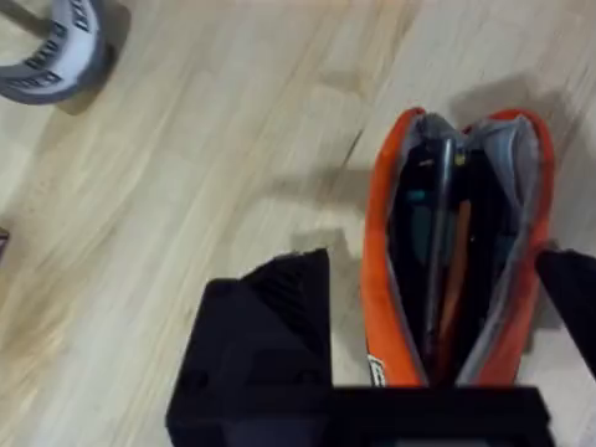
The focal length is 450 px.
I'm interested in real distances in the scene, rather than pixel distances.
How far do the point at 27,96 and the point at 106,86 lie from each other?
6.3 centimetres

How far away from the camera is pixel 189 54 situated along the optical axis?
353 mm

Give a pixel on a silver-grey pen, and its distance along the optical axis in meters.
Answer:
(440, 236), 0.280 meters

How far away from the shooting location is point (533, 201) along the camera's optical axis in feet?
0.723

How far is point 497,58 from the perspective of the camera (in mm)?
310

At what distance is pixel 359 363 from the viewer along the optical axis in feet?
1.049

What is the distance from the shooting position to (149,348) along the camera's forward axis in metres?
0.351

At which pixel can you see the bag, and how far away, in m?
[384,273], 0.223 m

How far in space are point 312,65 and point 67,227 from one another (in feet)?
0.745

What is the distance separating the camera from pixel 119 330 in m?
0.356

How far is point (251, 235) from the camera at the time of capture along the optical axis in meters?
0.339

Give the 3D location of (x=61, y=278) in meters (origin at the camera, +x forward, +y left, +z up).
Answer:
(0.367, 0.183, -0.043)

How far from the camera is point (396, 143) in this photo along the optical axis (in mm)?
235

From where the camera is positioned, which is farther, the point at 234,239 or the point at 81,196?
the point at 81,196

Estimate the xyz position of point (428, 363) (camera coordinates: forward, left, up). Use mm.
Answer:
(273, -81, -86)

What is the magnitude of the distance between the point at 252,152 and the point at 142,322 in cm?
15.4

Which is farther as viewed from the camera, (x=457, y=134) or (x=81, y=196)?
(x=81, y=196)

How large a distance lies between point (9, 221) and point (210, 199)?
0.167 metres

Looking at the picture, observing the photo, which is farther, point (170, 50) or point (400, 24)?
point (170, 50)
